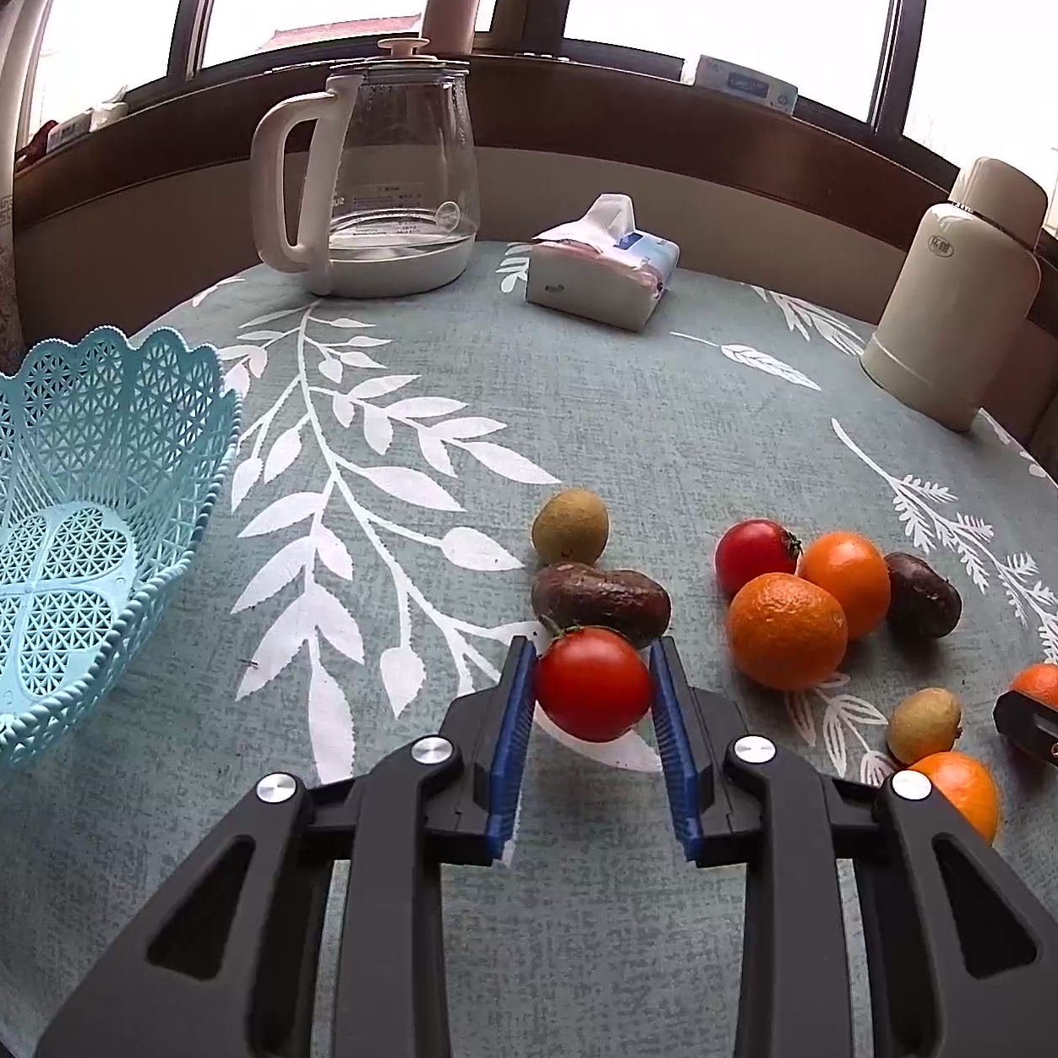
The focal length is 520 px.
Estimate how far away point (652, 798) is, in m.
0.13
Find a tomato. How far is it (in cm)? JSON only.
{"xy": [591, 673], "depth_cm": 11.0}
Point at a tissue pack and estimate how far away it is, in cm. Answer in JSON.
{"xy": [601, 269], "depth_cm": 32.9}
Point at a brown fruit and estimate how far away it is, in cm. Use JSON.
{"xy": [573, 593], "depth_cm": 13.7}
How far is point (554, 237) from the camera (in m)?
0.34
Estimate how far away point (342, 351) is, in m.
0.26
